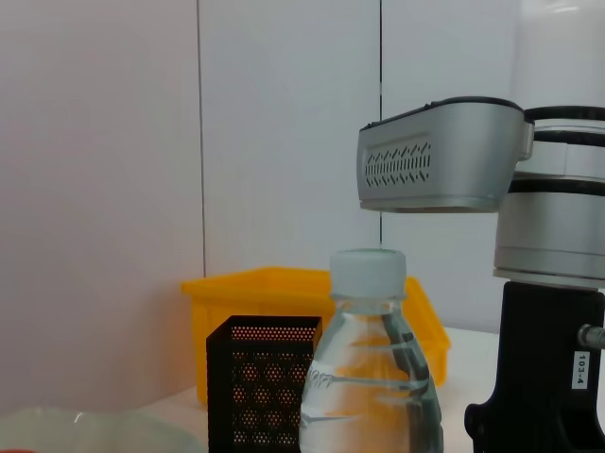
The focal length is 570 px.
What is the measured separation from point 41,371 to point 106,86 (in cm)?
24.8

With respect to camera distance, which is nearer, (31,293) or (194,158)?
(31,293)

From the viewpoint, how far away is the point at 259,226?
2.291ft

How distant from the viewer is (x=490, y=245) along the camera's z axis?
2.767ft

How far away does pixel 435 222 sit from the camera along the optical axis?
2.913 ft

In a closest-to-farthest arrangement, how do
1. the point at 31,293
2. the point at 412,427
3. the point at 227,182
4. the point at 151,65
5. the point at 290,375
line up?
1. the point at 412,427
2. the point at 290,375
3. the point at 31,293
4. the point at 151,65
5. the point at 227,182

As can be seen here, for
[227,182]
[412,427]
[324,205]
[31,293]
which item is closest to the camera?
[412,427]

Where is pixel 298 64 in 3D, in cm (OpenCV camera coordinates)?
(0.3, -21.7, 76.0)

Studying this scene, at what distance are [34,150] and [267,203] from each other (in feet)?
1.01

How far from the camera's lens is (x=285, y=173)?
741 mm

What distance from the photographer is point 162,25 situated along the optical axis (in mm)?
567

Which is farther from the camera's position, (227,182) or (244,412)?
(227,182)

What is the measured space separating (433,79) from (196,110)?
427mm

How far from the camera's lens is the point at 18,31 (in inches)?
17.41

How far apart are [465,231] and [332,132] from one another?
0.815ft

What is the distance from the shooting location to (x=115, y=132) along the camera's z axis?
52.2cm

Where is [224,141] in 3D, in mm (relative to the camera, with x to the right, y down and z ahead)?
(-80, -99, 646)

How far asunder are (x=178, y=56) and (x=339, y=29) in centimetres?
33.7

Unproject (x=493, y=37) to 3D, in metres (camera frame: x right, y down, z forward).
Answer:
(0.281, -0.273, 0.827)

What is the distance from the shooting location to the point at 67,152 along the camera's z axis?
0.48m

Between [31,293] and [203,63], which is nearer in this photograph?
[31,293]

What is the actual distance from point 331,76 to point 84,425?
0.59m

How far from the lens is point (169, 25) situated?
0.57 meters
